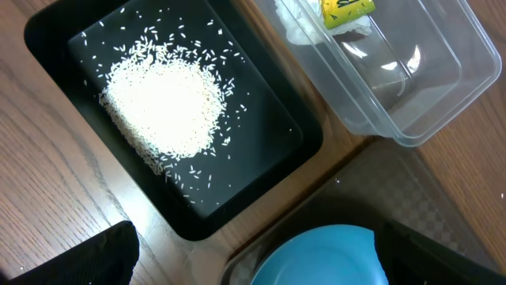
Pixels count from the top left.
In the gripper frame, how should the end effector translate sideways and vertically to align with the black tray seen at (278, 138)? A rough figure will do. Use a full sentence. Aligning the claw with the black tray seen at (278, 138) in gripper coordinates takes 3 cm to the right and 6 cm down.
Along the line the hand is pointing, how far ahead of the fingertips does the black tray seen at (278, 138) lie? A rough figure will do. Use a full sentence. The approach depth from the fingertips to the black tray seen at (278, 138) is about 21 cm.
